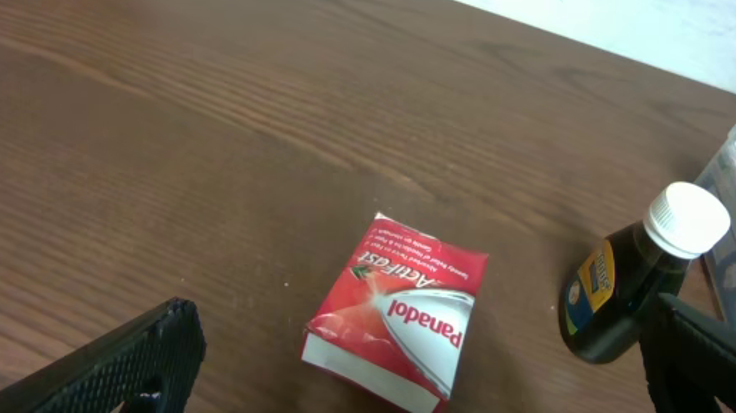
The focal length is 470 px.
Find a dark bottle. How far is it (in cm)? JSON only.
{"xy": [633, 269], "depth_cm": 22.3}
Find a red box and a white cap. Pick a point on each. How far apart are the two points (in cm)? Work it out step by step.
Red box: pixel (386, 327), depth ≈ 21.7 cm
White cap: pixel (688, 220), depth ≈ 20.2 cm
Difference across the image ≈ 14.3 cm
Depth difference = 21.7 − 20.2 = 1.5 cm
Total distance = √(difference across the image² + depth difference²) = √(14.3² + 1.5²) = 14.4 cm
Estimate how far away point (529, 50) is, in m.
0.538
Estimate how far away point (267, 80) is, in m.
0.392
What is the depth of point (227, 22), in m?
0.447
